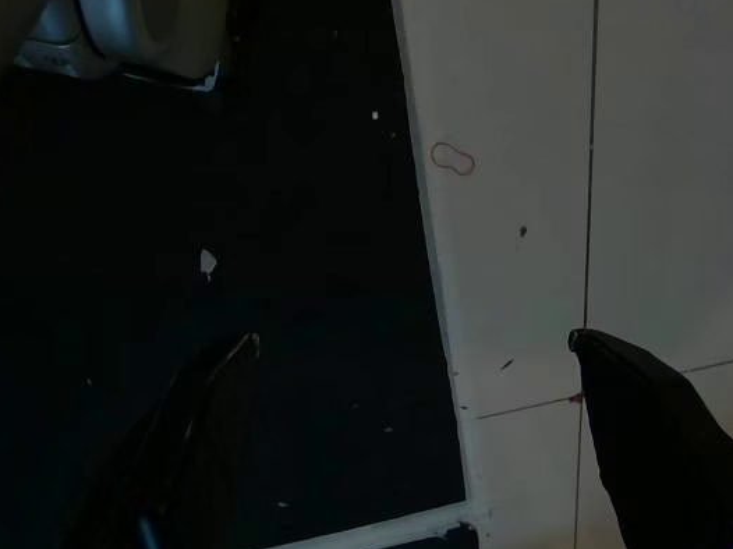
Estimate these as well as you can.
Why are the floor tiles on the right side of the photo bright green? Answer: The floor tiles on the right are not bright green; they are a pale whitish grey.
Which is the more faraway one, point column 279, row 25 or the dark mat at column 205, row 290? Tell me briefly. Answer: It would be the dark mat at column 205, row 290.
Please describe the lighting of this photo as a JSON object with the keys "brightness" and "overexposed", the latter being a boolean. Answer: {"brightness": "dim", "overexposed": false}
Find the real distance, not the image one, between the dark mat at column 205, row 290 and point column 337, row 240. Tell me briefly. Answer: approx 12.2 cm
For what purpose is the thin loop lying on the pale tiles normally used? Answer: Holding items together
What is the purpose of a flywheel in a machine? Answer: A flywheel stores rotational energy and helps to keep the speed of a machine steady.
Distance of point column 620, row 126 from the lens? Tell me briefly. Answer: Close to 49.5 cm.
